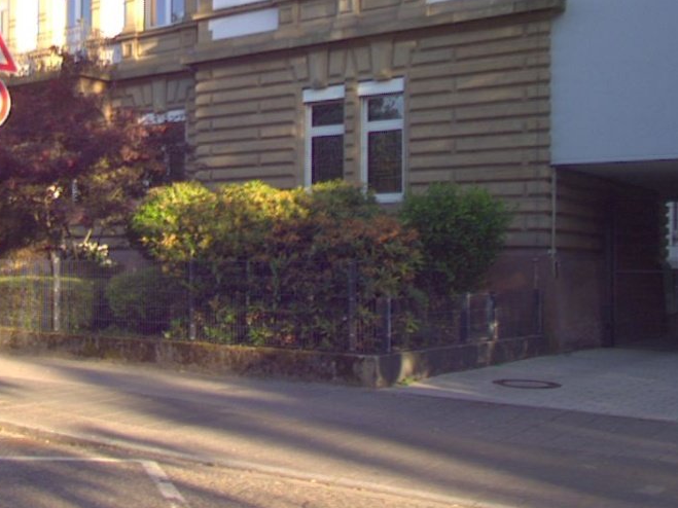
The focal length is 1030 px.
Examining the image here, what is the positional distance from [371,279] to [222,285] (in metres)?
2.04

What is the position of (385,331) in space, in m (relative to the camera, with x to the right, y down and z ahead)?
(0.49, 0.86, 12.17)

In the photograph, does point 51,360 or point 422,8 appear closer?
point 51,360

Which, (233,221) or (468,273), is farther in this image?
(468,273)

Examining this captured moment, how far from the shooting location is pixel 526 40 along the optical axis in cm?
1683

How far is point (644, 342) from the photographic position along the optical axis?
792 inches

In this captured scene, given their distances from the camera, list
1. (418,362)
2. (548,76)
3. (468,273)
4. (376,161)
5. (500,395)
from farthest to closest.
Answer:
1. (376,161)
2. (548,76)
3. (468,273)
4. (418,362)
5. (500,395)

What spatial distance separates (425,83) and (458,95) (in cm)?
61

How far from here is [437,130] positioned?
57.6 ft

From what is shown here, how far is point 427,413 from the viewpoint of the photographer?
1057 centimetres

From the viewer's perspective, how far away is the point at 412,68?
702 inches

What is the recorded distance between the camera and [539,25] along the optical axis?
16.7 metres

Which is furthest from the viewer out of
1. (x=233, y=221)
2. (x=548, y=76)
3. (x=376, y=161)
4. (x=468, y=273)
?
(x=376, y=161)

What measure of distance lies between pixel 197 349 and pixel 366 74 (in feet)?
22.9

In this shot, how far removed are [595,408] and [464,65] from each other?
7.77 metres

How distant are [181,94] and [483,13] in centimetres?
666

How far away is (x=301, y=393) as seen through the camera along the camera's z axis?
11.6 m

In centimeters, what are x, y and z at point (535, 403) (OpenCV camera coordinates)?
(193, 148, 1114)

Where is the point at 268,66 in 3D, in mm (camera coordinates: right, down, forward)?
(-1313, -3384, 19125)

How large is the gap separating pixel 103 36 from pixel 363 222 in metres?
11.5

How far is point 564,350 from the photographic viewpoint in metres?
16.8

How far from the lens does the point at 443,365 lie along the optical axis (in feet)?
43.7

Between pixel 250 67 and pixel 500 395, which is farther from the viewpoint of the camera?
pixel 250 67
